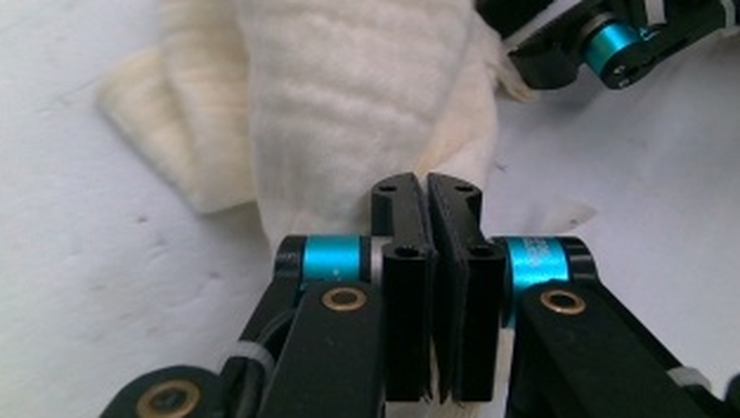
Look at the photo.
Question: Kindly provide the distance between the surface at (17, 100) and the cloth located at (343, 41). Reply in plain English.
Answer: In the real scene, the surface at (17, 100) and the cloth located at (343, 41) are separated by 3.9 inches, point to point.

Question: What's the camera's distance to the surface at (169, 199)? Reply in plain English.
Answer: The distance between the lens and the surface at (169, 199) is 5.4 inches.

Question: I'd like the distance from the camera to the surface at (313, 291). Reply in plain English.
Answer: The depth at the surface at (313, 291) is 2.9 inches.

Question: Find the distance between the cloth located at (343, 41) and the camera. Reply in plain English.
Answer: The camera sees the cloth located at (343, 41) at a depth of 4.8 inches.

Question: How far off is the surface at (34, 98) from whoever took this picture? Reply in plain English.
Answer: The distance between the lens and the surface at (34, 98) is 5.8 inches.

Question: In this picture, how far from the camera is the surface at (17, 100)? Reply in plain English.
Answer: Looking through the camera, the surface at (17, 100) is about 5.7 inches away.

